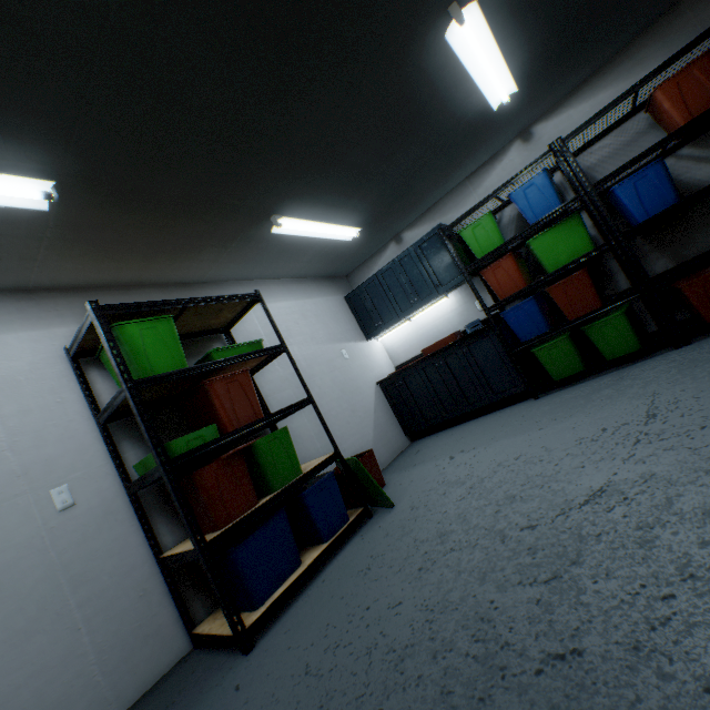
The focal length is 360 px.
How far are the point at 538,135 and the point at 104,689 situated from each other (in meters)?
5.30

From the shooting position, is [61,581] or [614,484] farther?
[61,581]

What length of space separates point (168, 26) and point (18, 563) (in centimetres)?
253

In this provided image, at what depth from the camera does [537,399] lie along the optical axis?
3.49m

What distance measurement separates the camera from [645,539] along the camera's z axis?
3.91ft

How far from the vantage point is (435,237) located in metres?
4.06

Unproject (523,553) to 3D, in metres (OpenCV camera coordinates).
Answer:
(0.68, 0.80, 1.44)

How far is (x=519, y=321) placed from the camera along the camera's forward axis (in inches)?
138

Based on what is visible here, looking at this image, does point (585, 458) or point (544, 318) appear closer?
point (585, 458)

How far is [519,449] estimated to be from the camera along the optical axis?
8.20 feet

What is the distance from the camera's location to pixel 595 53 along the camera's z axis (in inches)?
118

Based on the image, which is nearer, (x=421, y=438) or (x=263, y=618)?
(x=263, y=618)

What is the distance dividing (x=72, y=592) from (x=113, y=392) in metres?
1.15

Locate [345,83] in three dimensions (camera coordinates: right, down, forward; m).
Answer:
(-0.05, -1.55, 2.03)

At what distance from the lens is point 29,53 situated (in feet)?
4.10

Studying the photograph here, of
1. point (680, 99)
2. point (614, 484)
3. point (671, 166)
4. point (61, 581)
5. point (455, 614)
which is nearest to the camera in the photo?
point (455, 614)

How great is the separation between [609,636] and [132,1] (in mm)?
2497

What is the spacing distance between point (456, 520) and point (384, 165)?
9.00ft

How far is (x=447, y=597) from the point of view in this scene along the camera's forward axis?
141 centimetres

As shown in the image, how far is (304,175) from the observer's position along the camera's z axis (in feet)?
8.57

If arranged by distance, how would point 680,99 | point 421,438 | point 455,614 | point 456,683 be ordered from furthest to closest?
point 421,438 → point 680,99 → point 455,614 → point 456,683

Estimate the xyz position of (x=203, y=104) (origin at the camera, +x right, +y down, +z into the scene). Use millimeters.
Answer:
(-739, -1222, 1733)

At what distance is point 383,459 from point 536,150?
364 centimetres
